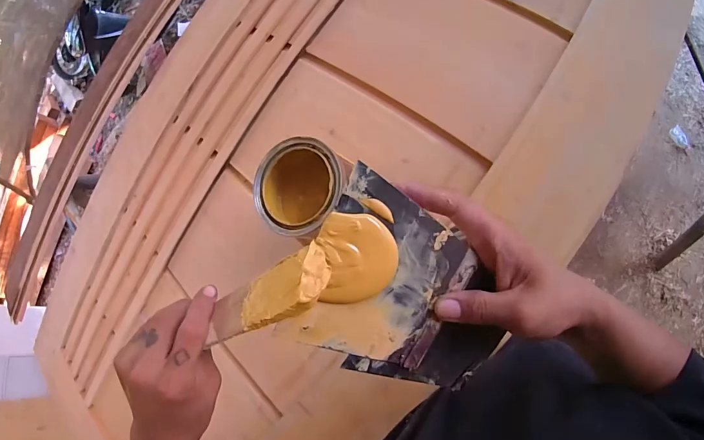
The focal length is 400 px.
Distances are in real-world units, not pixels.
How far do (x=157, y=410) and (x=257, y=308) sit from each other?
10.8 centimetres

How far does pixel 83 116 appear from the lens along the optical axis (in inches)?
33.99

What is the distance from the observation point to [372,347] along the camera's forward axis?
246 millimetres

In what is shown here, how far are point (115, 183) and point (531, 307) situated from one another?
2.613ft

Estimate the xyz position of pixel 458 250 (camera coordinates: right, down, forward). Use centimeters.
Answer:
(6.7, 1.8, 24.2)

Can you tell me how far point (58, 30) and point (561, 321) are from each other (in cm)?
267.9

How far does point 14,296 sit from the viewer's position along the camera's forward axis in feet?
2.986

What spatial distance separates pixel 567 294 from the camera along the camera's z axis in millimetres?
222

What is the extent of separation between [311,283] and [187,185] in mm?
515

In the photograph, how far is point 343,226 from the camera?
22.2 cm

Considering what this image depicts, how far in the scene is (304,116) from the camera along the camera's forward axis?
0.564 m

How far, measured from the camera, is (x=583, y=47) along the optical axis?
40.7cm

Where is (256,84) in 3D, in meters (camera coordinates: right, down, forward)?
(-0.150, -0.222, 0.606)

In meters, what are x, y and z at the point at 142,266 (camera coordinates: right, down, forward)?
(-0.384, 0.086, 0.659)

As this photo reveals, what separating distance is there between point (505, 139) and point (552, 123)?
0.063m

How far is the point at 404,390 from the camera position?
0.447 metres

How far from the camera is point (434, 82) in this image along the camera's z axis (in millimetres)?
502

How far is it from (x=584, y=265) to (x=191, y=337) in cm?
126.8
